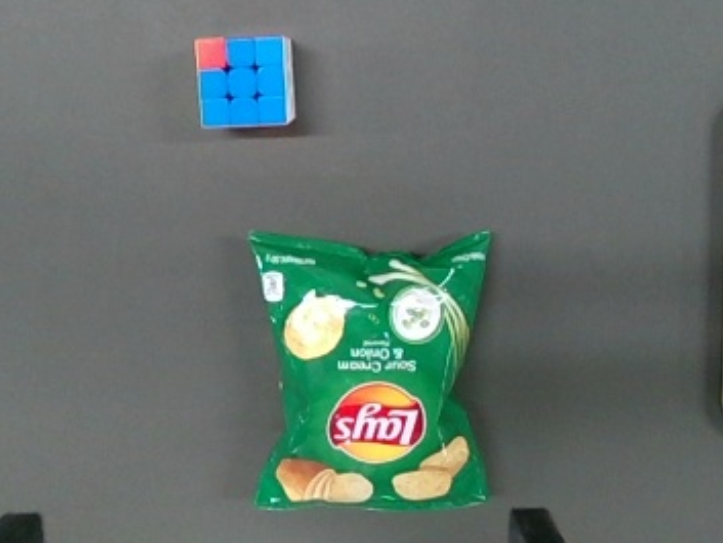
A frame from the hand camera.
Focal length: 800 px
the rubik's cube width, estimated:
2.3 inches
